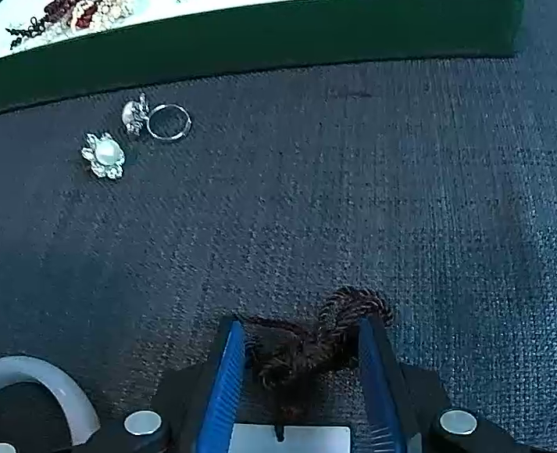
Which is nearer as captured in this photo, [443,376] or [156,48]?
[443,376]

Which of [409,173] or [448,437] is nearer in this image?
[448,437]

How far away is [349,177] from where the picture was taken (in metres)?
0.168

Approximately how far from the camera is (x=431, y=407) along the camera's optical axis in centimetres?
8.2

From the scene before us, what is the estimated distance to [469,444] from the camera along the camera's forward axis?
2.71 inches

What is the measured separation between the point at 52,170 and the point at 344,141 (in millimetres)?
130

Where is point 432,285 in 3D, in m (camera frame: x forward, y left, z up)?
(0.138, -0.046, -0.018)

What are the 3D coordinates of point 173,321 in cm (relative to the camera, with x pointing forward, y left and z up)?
(14.6, 3.3, -3.0)

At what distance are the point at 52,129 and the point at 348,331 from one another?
0.581 ft

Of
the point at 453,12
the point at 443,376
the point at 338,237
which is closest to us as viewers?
the point at 443,376

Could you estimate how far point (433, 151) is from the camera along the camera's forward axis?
16.8 cm

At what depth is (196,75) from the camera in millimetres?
217

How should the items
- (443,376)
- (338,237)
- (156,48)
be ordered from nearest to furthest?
(443,376) → (338,237) → (156,48)

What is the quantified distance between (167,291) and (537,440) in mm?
121

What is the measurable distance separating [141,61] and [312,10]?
83mm

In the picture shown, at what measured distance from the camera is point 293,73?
0.683 feet

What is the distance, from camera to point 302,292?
14.5cm

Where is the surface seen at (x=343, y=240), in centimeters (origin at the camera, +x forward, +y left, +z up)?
(15.3, -2.1, -0.5)

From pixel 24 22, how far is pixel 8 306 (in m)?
0.261

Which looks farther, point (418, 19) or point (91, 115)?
point (91, 115)

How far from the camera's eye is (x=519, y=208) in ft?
0.483

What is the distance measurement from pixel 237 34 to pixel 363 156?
0.259 feet

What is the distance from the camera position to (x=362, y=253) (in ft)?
0.489
